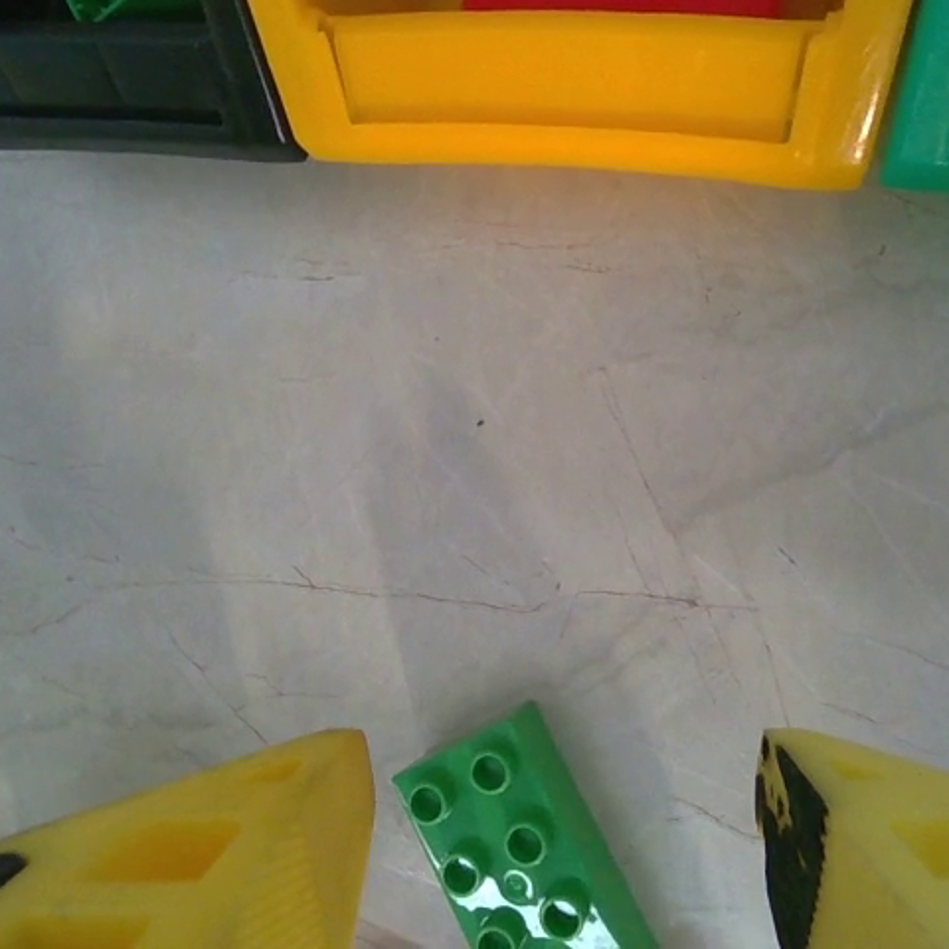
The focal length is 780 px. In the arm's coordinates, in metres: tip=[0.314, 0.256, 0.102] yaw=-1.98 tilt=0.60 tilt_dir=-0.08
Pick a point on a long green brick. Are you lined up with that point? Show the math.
Long green brick: at (520, 851)
Spot straight below the gripper: (643, 670)
Error right in the image ≈ -0.024 m
Error up in the image ≈ -0.035 m
Image right, in the arm's axes = (cos(yaw), sin(yaw)) = (cos(-1.98), sin(-1.98)) = (-0.398, -0.917)
Image up, in the arm's axes = (-sin(yaw), cos(yaw)) = (0.917, -0.398)
Move = error right * image right + error up * image up = -0.024 * (-0.398, -0.917) + (-0.035) * (0.917, -0.398) = (-0.023, 0.036) m
Target = tip + move = (0.314, 0.256) + (-0.023, 0.036) = (0.291, 0.292) m
Distance to move = sqrt((-0.023)^2 + 0.036^2) = 0.043 m
Lined up (within 0.02 m)? 0.043 >= 0.02, so no
